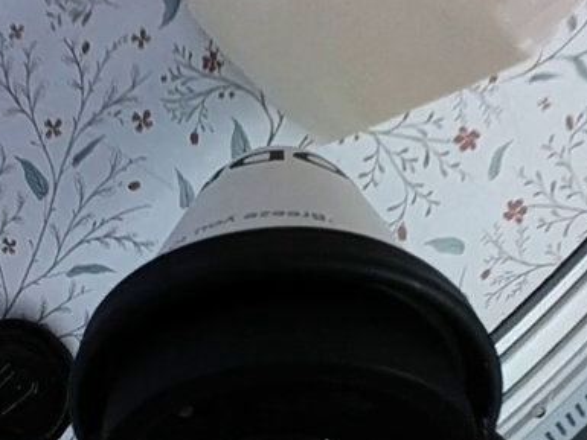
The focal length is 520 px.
Question: For the surface at (343, 226) and the surface at (58, 160), which is farther from the camera?
1. the surface at (343, 226)
2. the surface at (58, 160)
Answer: 2

Question: Let me know the depth of the surface at (122, 385).
1. 1.7 inches
2. 3.2 inches
Answer: 2

Question: The surface at (545, 384) — depth?
1. 21.1 inches
2. 14.1 inches
Answer: 2

Question: Where along the depth axis is the surface at (450, 265), counting from the camera?
1. 4.0 inches
2. 7.4 inches
3. 13.6 inches
4. 24.9 inches
Answer: 3

Question: Along the viewing direction, how far away is the surface at (165, 352)?
1. 3.1 inches
2. 6.6 inches
3. 1.5 inches
4. 13.9 inches
Answer: 1

Question: From where this photo was taken, how far away is the surface at (139, 280)?
1. 3.3 inches
2. 1.6 inches
3. 0.7 inches
Answer: 1

